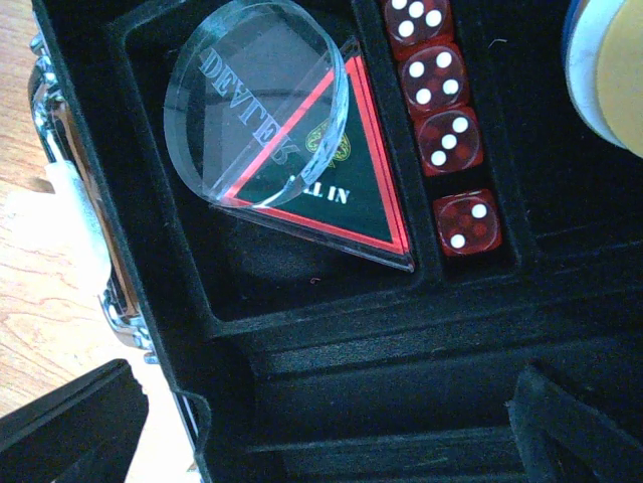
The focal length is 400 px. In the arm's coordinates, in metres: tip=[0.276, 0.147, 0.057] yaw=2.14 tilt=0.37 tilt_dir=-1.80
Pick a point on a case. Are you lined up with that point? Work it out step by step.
Case: pixel (332, 343)
Where the gripper would land: (356, 323)
Offset right in the picture ≈ -0.010 m
Offset up in the picture ≈ -0.010 m
Picture right, in the arm's axes = (cos(yaw), sin(yaw)) = (cos(2.14), sin(2.14)) = (-0.539, 0.842)
Picture up, in the arm's axes = (-sin(yaw), cos(yaw)) = (-0.842, -0.539)
Move = offset right * picture right + offset up * picture up = -0.010 * (-0.539, 0.842) + (-0.010) * (-0.842, -0.539) = (0.014, -0.003) m
Goal = tip + move = (0.276, 0.147) + (0.014, -0.003) = (0.290, 0.144) m
Distance to move = sqrt(0.014^2 + (-0.003)^2) = 0.014 m
Lined up (within 0.02 m)? 0.014 < 0.02, so yes
